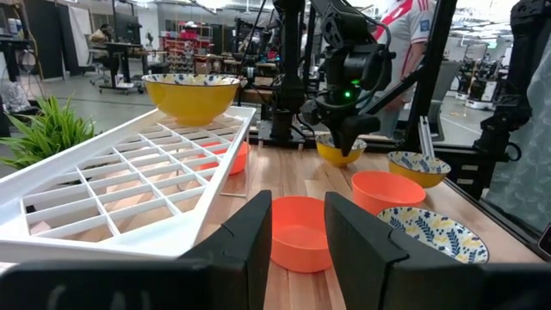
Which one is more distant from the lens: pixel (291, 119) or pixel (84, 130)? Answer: pixel (291, 119)
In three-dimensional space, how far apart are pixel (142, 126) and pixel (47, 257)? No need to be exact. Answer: 23 cm
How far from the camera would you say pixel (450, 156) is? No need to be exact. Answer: 72 cm
